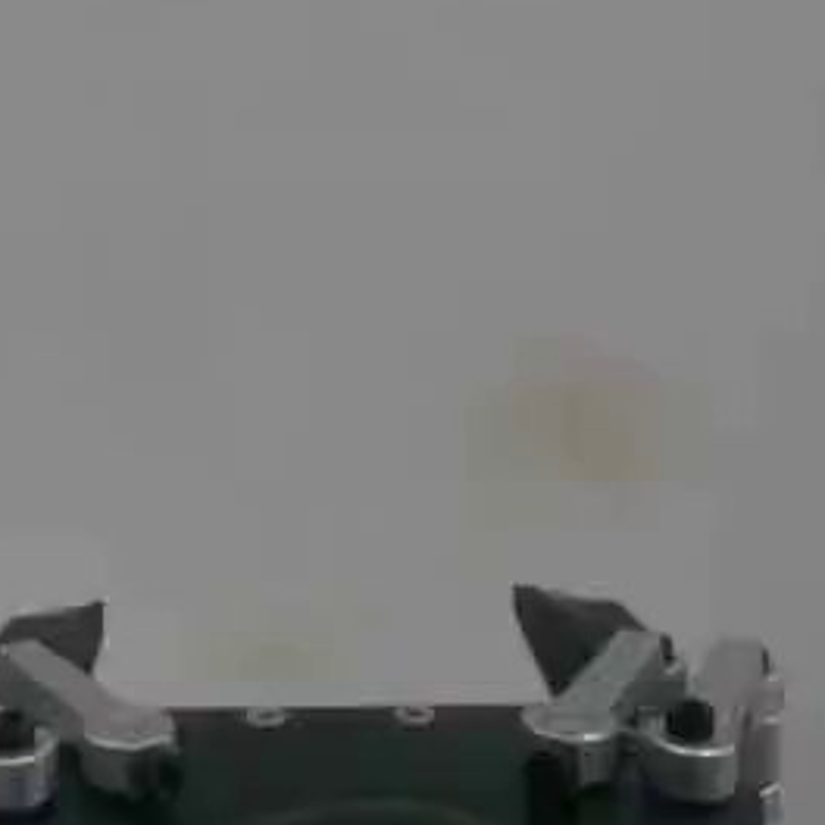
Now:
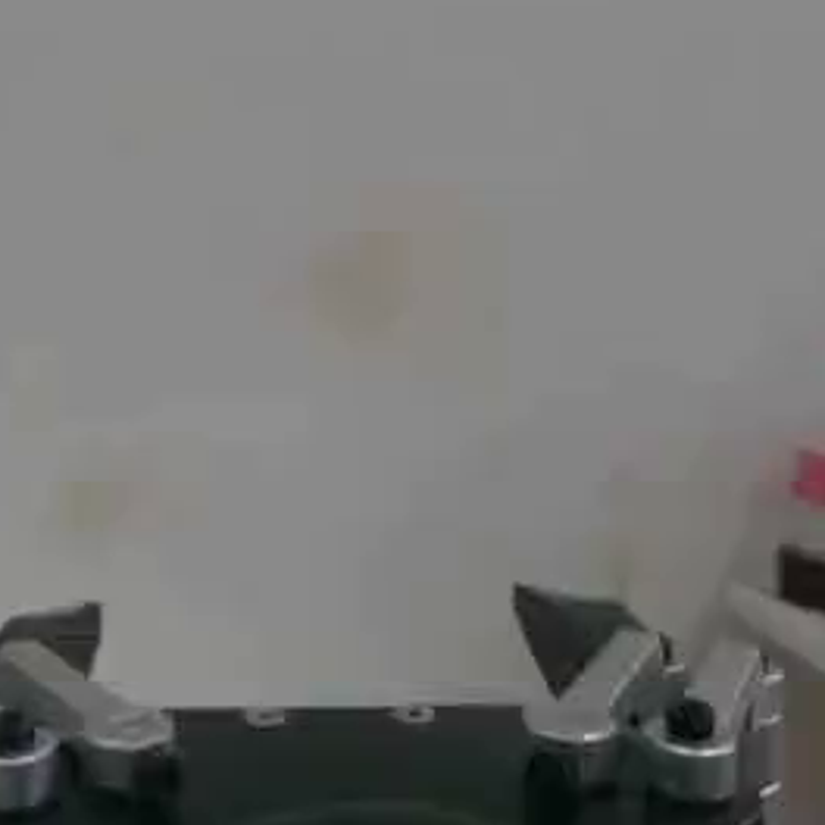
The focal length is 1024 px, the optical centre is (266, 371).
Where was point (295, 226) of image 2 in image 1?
[505, 358]
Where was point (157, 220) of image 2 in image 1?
[343, 349]
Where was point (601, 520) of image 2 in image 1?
out of view
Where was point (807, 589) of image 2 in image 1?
out of view
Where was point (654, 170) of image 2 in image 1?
out of view
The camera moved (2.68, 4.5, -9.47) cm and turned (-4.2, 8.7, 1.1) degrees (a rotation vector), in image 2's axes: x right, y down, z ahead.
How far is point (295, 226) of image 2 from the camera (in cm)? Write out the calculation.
In image 1: (505, 358)
Lens distortion: small
With the camera's turn undone = (505, 358) rotated by (4.2, -8.7, -1.1) degrees = (345, 281)
Disparity in y = 281 - 226 = 55 px
Pixels from centre = 281 - 371 = -90 px
Depth = (focal length × move down - pixels from centre × move ahead) / disparity = (1024 × 4.5 - (-90) × (-9.47)) / 55 = (4608 - 852.3) / 55 = 3755.7 / 55 = 68.3 cm
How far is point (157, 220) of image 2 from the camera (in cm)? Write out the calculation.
In image 1: (343, 349)
Lens distortion: small
With the camera's turn undone = (343, 349) rotated by (4.2, -8.7, -1.1) degrees = (186, 274)
Disparity in y = 274 - 220 = 54 px
Pixels from centre = 274 - 371 = -97 px
Depth = (focal length × move down - pixels from centre × move ahead) / disparity = (1024 × 4.5 - (-97) × (-9.47)) / 54 = (4608 - 918.59) / 54 = 3689.41 / 54 = 68.3 cm
